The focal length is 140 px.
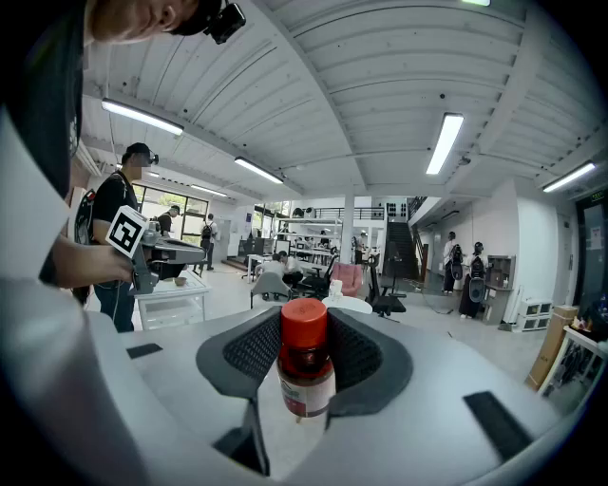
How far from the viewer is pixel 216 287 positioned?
10.156ft

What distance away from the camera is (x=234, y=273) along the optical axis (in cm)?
440.7

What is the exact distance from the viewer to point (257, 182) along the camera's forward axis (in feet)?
13.653

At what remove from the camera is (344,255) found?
365.0 centimetres

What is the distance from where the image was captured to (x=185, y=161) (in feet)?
9.097

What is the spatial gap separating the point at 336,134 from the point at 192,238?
6.128 metres

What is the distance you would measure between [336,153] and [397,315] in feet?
10.831

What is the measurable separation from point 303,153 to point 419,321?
12.581 ft

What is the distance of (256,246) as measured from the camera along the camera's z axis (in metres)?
3.672

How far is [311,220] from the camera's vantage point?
3.794m

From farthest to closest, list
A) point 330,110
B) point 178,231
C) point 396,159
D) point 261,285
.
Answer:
point 178,231, point 396,159, point 261,285, point 330,110

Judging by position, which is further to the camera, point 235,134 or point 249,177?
point 249,177

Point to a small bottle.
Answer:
[307,371]

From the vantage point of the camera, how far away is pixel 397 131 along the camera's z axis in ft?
5.039

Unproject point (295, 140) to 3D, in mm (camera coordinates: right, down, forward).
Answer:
(-156, -1664, 2139)

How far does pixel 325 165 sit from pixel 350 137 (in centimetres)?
101.0

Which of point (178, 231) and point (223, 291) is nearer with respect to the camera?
point (223, 291)

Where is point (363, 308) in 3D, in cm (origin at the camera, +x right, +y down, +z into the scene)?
(56.1, 67.7, 125.6)
